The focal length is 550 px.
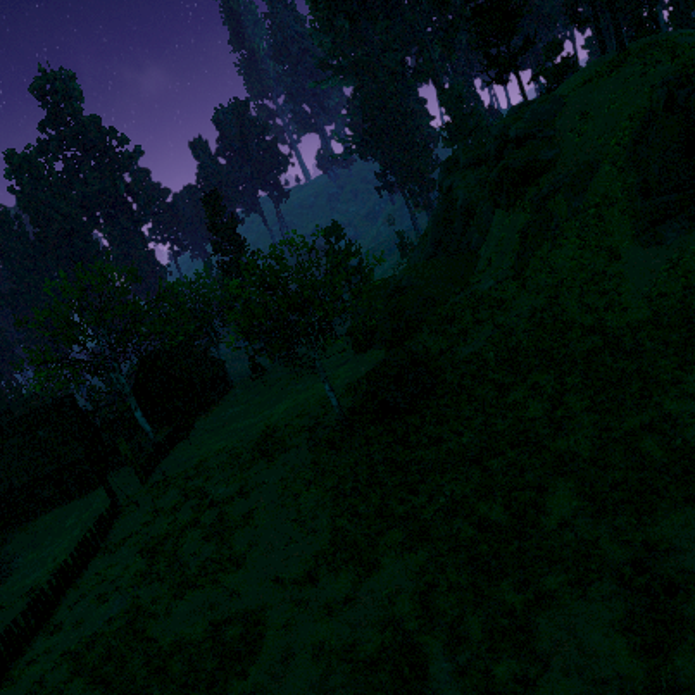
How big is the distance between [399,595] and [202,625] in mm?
7879

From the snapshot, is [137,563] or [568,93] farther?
[568,93]

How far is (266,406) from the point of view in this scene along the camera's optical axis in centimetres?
5035

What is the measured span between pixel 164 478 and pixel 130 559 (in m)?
10.6

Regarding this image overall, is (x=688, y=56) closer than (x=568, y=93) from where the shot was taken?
Yes

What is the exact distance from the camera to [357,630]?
612 inches

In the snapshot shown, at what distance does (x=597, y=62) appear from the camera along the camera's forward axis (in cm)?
3657

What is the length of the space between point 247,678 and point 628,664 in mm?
10555

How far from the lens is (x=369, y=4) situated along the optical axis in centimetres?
7898

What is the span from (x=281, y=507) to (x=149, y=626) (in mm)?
7368

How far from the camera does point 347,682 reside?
13.9 meters

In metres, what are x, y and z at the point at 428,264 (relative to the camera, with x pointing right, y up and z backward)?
(6.05, 6.15, -43.43)

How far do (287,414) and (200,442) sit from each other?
28.2 feet

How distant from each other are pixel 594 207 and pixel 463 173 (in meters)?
25.5

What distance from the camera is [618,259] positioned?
83.8ft

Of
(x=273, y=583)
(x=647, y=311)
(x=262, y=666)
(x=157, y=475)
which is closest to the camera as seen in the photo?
(x=262, y=666)

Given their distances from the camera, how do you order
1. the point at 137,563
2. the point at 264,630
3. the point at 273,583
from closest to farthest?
1. the point at 264,630
2. the point at 273,583
3. the point at 137,563

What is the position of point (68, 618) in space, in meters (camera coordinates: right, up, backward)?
(-12.43, -12.05, -22.91)

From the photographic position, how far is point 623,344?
21046 millimetres

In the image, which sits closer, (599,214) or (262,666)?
(262,666)

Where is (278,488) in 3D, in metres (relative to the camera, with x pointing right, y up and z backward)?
(-3.48, -7.06, -26.61)

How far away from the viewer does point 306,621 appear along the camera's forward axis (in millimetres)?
17081

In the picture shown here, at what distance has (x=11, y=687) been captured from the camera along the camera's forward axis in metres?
18.7
